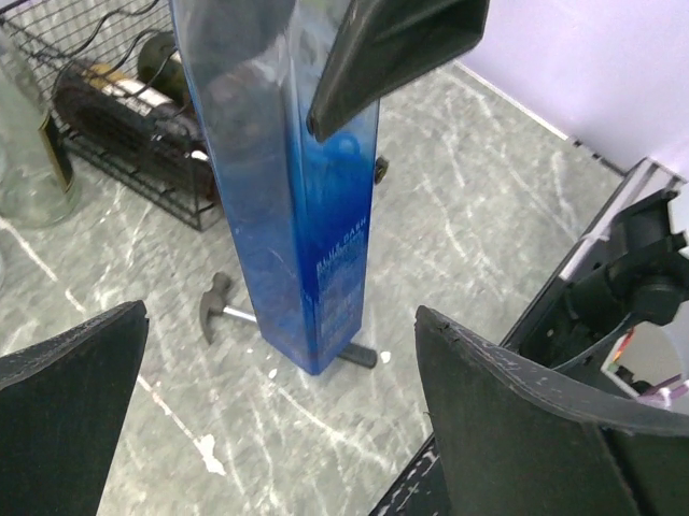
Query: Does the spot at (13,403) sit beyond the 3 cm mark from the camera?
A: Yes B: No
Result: A: Yes
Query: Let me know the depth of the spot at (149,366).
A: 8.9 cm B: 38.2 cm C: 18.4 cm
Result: B: 38.2 cm
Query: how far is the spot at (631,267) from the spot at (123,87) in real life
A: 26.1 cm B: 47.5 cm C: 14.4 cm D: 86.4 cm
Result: B: 47.5 cm
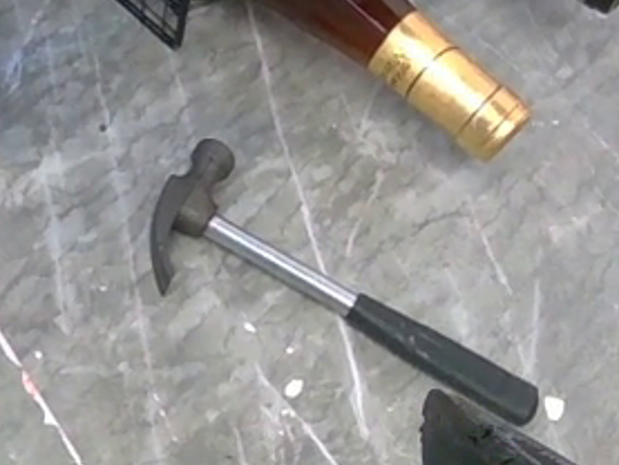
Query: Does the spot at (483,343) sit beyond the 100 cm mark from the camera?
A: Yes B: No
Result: B: No
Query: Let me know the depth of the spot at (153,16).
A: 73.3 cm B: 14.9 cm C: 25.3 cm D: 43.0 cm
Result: D: 43.0 cm
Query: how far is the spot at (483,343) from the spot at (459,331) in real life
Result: 1.1 cm.
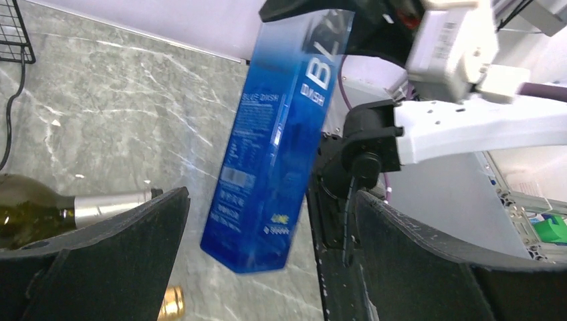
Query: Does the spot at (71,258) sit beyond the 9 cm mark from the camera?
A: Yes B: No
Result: B: No
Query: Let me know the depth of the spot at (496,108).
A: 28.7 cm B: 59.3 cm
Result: A: 28.7 cm
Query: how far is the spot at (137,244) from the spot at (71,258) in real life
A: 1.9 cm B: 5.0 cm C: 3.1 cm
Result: C: 3.1 cm
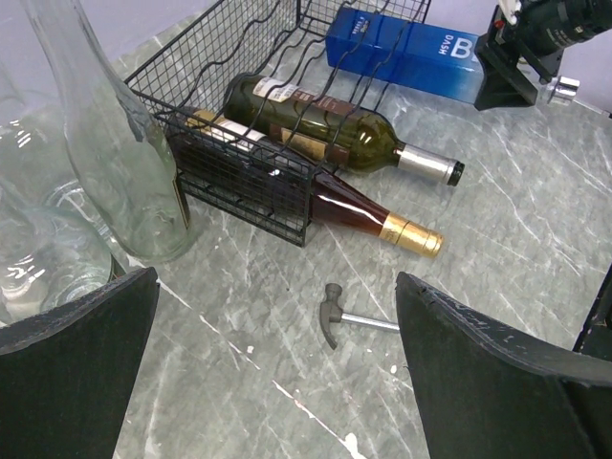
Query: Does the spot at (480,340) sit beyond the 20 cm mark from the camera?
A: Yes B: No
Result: B: No
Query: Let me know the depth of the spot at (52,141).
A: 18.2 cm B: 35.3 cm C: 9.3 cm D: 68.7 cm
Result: B: 35.3 cm
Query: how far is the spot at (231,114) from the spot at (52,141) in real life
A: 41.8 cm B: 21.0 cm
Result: B: 21.0 cm
